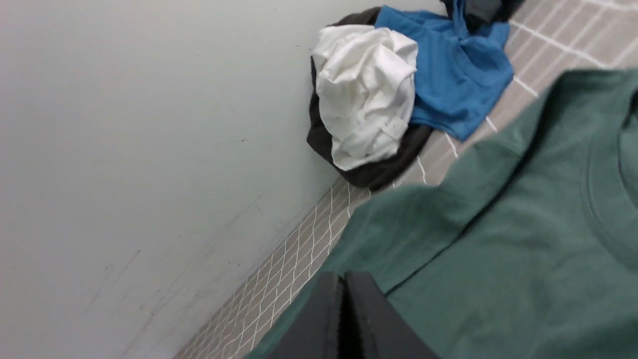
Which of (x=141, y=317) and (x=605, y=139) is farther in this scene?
(x=141, y=317)

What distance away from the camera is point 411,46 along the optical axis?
0.61 metres

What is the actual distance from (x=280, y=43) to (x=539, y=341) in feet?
1.97

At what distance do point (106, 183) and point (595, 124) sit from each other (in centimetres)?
80.2

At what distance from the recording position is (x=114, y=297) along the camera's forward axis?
3.302ft

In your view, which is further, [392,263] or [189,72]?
[189,72]

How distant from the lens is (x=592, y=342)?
258mm

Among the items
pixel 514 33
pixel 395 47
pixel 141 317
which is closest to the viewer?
pixel 514 33

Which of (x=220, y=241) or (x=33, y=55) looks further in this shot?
(x=220, y=241)

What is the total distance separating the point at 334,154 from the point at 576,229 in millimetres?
398

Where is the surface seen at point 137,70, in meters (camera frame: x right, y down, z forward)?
(-0.314, -0.193, 0.749)

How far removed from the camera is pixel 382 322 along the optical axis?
0.288 feet

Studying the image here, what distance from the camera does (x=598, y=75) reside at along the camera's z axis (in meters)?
0.38

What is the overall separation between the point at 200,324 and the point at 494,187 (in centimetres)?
84.4

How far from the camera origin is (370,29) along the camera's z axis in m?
0.66

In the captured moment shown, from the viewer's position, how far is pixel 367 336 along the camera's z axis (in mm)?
83

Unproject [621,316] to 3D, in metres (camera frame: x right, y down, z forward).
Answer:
(0.162, 0.071, 0.250)

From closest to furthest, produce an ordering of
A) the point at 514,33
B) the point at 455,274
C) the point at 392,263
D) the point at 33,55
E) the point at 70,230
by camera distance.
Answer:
the point at 455,274 → the point at 392,263 → the point at 514,33 → the point at 33,55 → the point at 70,230

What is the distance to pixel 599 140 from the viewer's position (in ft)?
1.12

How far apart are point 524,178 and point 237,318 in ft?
2.16

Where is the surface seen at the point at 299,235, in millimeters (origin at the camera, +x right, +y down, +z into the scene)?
(-54, 90, 853)

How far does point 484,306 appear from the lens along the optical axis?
352 mm

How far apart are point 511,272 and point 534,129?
133mm
